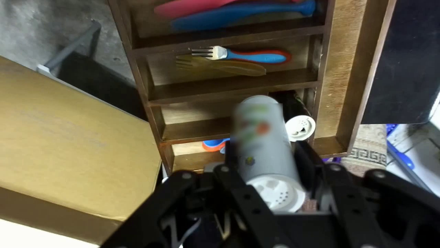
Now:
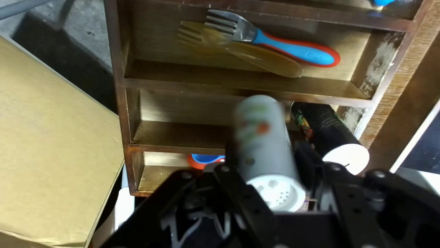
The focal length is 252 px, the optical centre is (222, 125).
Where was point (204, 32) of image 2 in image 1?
[193, 59]
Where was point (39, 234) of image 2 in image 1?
[114, 214]
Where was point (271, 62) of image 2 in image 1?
[242, 69]
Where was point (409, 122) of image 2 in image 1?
[359, 89]
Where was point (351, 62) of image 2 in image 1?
[303, 54]
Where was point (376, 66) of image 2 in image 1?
[315, 57]
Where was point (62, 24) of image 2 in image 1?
[93, 57]
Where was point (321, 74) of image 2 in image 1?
[281, 68]
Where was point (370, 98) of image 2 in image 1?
[316, 80]
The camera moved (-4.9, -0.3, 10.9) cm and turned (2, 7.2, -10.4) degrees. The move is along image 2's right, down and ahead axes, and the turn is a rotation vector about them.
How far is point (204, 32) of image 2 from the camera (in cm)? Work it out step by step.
Same point in image 1: (193, 59)
Lens distortion: small
With the camera's turn undone = (193, 59) rotated by (-2, -7.2, 10.4) degrees = (173, 60)
Disparity in x = 173 − 204 = -31 px
Pixels from centre = 173 − 222 = -49 px
Depth = (focal length × move right − pixels from centre × move ahead) ÷ disparity = (252 × (-4.9) − (-49) × 10.9) ÷ (-31) = (-1234.8 − (-534.1)) ÷ (-31) = -700.7 ÷ (-31) = 22.6 cm
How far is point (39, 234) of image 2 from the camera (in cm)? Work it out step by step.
Same point in image 1: (114, 214)
Lens distortion: small
With the camera's turn undone = (114, 214) rotated by (-2, -7.2, 10.4) degrees = (56, 205)
Disparity in y = 205 − 234 = -29 px
Pixels from centre = 205 − 125 = 80 px
Depth = (focal length × move down − pixels from centre × move ahead) ÷ disparity = (252 × (-0.3) − 80 × 10.9) ÷ (-29) = (-75.6 − 872) ÷ (-29) = -947.6 ÷ (-29) = 32.7 cm
